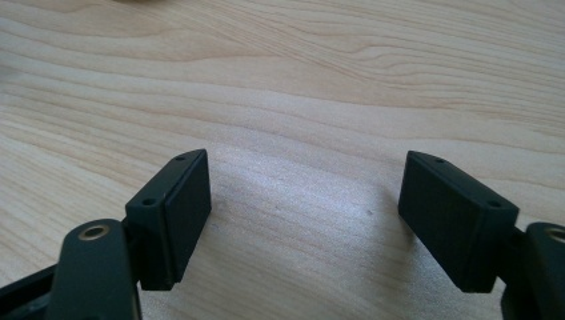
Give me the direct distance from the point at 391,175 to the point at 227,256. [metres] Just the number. 0.067
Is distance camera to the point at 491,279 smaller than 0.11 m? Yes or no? Yes
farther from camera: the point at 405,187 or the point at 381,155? point at 381,155
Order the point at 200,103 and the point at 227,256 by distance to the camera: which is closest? point at 227,256
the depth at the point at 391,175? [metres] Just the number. 0.110
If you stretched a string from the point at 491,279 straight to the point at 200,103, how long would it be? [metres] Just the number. 0.116
